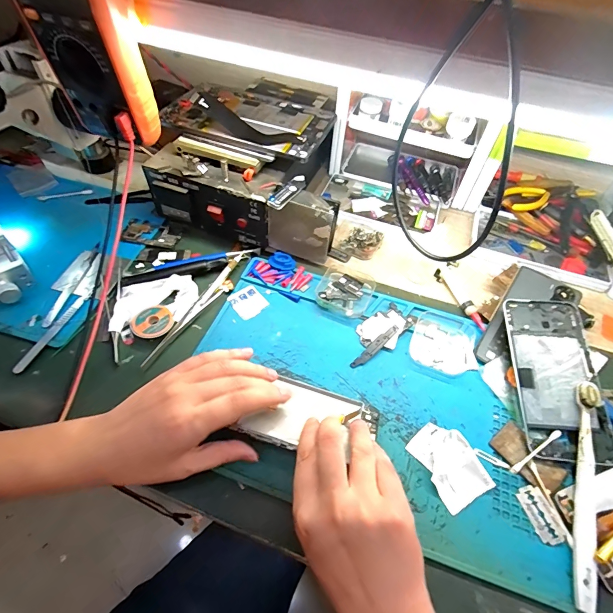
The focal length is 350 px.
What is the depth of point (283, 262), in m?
0.443
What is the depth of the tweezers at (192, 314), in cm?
40.1
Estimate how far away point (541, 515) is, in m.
0.294
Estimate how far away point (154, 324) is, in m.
0.379
